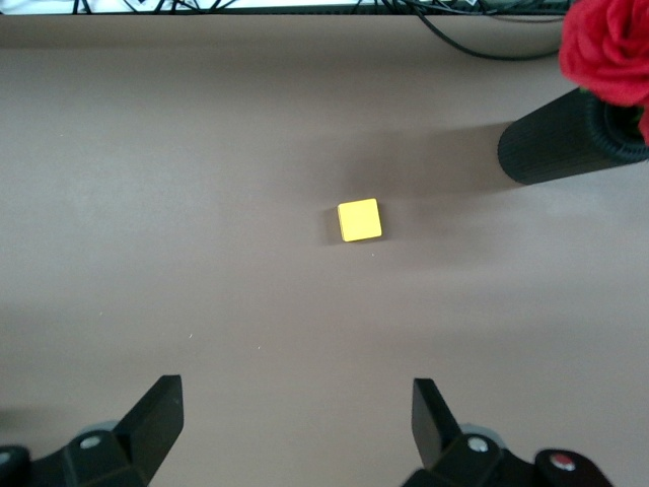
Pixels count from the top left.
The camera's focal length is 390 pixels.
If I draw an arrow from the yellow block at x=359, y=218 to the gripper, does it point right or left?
Left.
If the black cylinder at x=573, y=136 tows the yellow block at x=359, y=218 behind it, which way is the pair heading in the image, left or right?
Right.
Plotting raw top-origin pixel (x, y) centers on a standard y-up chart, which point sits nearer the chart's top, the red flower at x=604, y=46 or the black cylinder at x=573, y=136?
The black cylinder.
